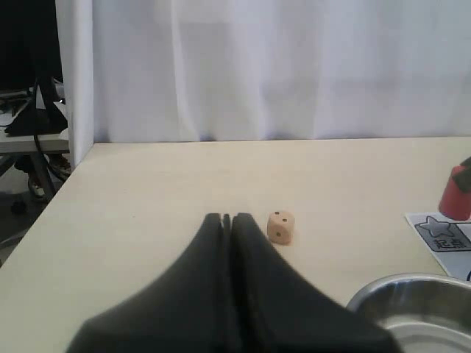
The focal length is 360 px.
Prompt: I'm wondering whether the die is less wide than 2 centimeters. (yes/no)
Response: no

